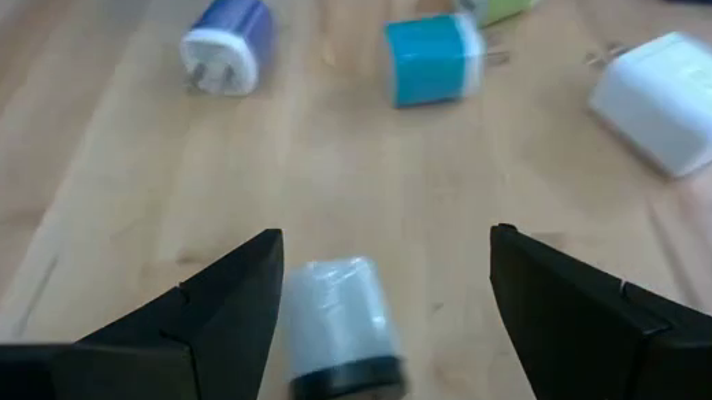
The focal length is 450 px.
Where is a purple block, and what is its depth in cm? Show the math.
Pixel: (226, 44)
Endpoints: (181, 44), (271, 44)
Size in pixels = 271 - 181 = 90 px
True size: about 3.8 cm
Depth = focal length * true size / size in pixels = 450 * 3.8 / 90 = 19.0 cm
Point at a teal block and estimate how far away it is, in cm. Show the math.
Pixel: (431, 56)
Endpoints: (391, 64), (485, 54)
Size in pixels = sqrt((485 - 391)^2 + (64 - 54)^2) = 95 px
True size: about 3.7 cm
Depth = focal length * true size / size in pixels = 450 * 3.7 / 95 = 17.5 cm
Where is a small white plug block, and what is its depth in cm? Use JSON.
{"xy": [344, 330], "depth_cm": 11.1}
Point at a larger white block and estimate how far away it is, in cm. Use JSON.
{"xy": [685, 96], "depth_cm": 15.3}
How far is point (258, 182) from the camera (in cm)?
17.2
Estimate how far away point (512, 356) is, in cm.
13.2
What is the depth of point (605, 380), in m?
0.066
